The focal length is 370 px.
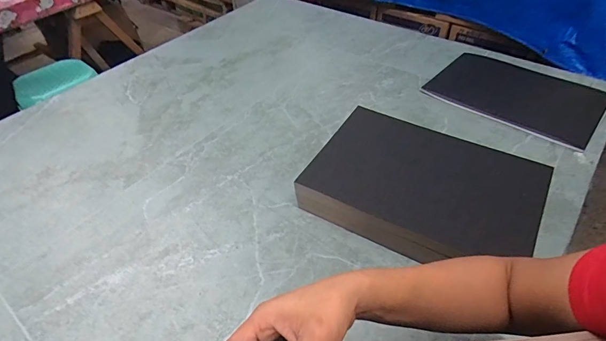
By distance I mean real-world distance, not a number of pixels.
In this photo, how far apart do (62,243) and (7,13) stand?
162.3 cm

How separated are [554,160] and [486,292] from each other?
57.4cm

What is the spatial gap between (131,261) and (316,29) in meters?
0.978

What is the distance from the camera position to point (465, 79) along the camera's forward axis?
106.7cm

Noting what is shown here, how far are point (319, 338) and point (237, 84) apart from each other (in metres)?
0.869

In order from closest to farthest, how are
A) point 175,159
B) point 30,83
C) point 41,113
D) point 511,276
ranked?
point 511,276 → point 175,159 → point 41,113 → point 30,83

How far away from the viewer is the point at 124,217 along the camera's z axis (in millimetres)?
710

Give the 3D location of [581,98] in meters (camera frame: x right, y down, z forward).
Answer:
(0.761, -0.197, 1.010)

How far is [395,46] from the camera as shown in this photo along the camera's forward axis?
3.767 feet

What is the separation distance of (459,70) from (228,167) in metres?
0.734

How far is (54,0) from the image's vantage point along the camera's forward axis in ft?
5.953

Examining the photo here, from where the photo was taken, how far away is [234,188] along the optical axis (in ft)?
2.471

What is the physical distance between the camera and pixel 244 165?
2.622 feet

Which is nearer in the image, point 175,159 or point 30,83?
point 175,159

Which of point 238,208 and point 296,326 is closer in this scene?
point 296,326

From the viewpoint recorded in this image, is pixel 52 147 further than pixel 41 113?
No

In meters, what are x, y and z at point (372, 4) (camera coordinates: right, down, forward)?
(0.347, -0.835, 1.853)

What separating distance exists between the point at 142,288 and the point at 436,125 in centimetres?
71.0

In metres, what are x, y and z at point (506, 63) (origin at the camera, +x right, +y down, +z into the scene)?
(0.593, -0.312, 1.075)

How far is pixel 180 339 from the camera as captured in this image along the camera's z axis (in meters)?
0.541

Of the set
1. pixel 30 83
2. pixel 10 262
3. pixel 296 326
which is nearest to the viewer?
pixel 296 326

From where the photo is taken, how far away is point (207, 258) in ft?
2.090

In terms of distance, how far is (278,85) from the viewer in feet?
3.342
